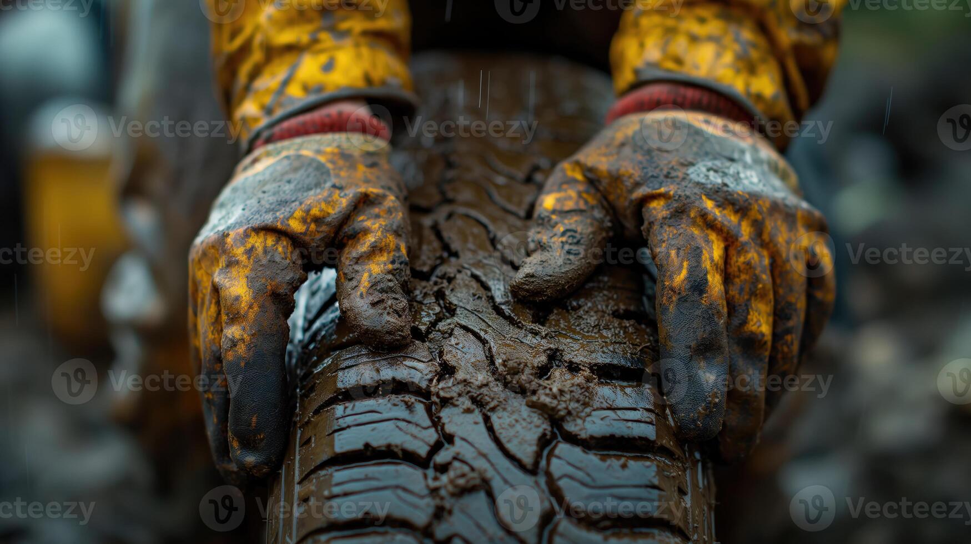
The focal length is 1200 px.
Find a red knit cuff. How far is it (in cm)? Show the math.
Location: (680, 101)
Endpoints: (618, 99), (754, 116)
Span in pixels = √((754 − 618)² + (116 − 99)²) = 137 px
Physical span ≈ 8.5 cm
Distance = focal length × physical span ÷ span in pixels = 1200 × 8.5 ÷ 137 = 74.5 cm
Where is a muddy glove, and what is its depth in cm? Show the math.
Location: (697, 260)
Endpoints: (601, 131), (779, 373)
Span in pixels = √((779 − 601)² + (373 − 131)²) = 300 px
Physical span ≈ 16.9 cm
Distance = focal length × physical span ÷ span in pixels = 1200 × 16.9 ÷ 300 = 67.6 cm
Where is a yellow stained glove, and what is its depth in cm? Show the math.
Location: (277, 264)
Endpoints: (212, 454), (356, 133)
Span in pixels = √((356 − 212)² + (454 − 133)²) = 352 px
Physical span ≈ 19.3 cm
Distance = focal length × physical span ÷ span in pixels = 1200 × 19.3 ÷ 352 = 65.8 cm
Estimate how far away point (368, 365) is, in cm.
65.2
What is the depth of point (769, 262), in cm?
68.5
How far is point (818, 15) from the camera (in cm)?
79.0
